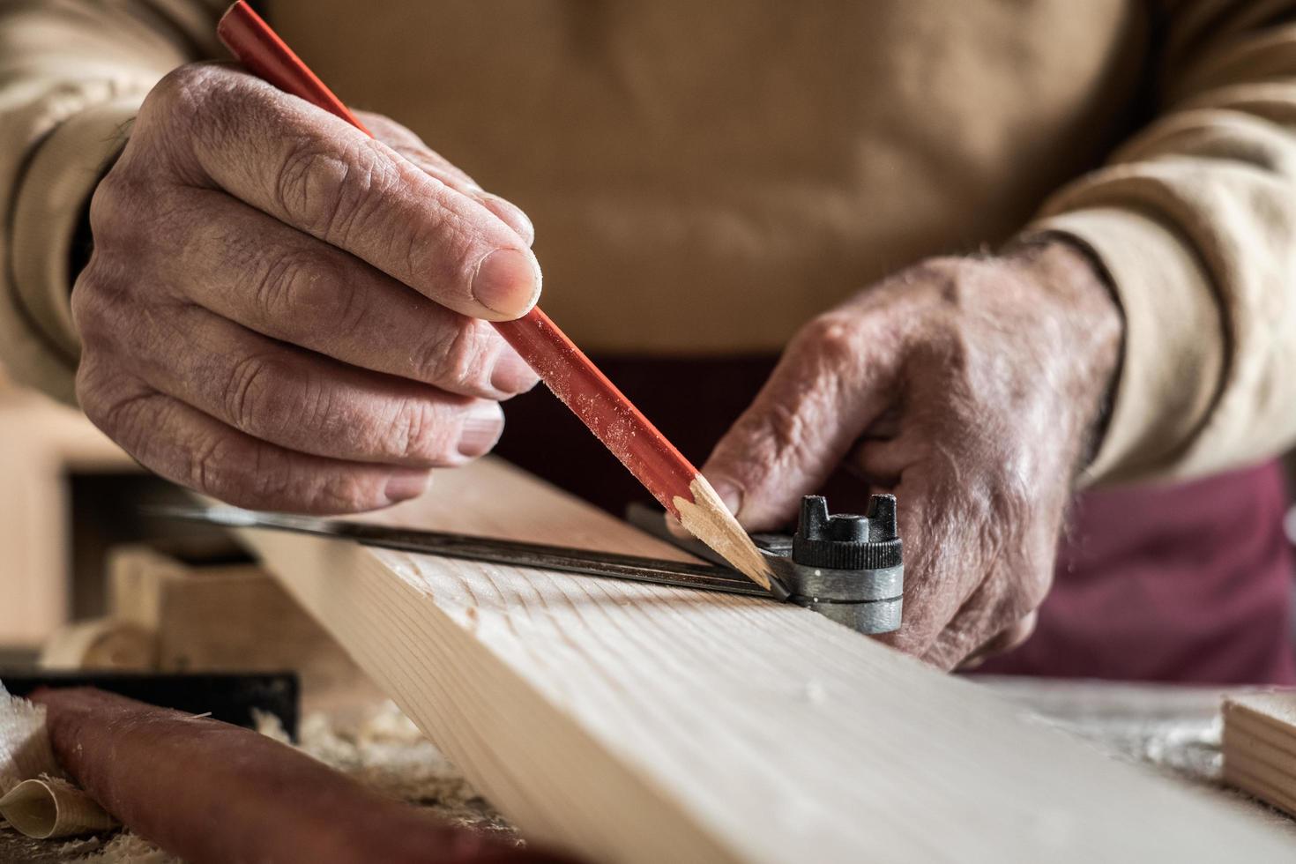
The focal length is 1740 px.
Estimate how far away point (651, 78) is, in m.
0.522
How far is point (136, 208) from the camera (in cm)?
35.7
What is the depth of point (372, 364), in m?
0.351
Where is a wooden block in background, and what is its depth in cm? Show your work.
Position in the image: (229, 623)
Endpoints: (110, 571), (380, 693)
Span in the image = √((380 - 110)² + (693 - 571)²) = 296 px
True span ≈ 8.0 cm
Distance from the camera = focal length × true span / span in the image = 1740 × 8.0 / 296 = 47.0 cm
